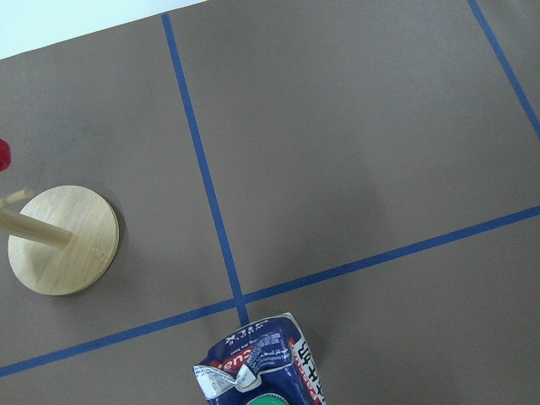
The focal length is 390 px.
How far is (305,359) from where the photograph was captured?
295 millimetres

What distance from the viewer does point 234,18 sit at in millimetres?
530

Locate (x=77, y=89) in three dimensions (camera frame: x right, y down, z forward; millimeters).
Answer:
(-253, -151, 514)

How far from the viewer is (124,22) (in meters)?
0.537

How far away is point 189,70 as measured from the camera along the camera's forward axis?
51.3cm

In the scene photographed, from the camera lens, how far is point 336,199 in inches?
18.15

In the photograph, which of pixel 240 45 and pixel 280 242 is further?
pixel 240 45

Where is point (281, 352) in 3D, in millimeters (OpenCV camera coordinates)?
(7, 88, 234)

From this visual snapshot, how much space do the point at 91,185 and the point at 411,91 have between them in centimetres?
41.2

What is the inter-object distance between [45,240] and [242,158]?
233mm

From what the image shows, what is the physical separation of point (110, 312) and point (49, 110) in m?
0.275

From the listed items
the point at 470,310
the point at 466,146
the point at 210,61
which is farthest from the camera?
the point at 210,61

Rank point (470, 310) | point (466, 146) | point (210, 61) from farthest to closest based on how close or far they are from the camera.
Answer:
point (210, 61)
point (466, 146)
point (470, 310)

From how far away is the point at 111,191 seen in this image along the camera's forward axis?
1.564 ft

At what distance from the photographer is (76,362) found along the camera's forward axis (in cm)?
42.9

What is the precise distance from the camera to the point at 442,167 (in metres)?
0.464

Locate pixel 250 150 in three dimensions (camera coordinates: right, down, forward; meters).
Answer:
(-0.025, -0.067, 0.481)

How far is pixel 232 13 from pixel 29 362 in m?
0.495

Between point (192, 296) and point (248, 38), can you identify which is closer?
point (192, 296)

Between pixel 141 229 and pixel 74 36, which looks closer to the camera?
pixel 141 229

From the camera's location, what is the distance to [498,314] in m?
0.421

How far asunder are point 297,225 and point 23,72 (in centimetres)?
42.1

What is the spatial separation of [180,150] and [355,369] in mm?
321
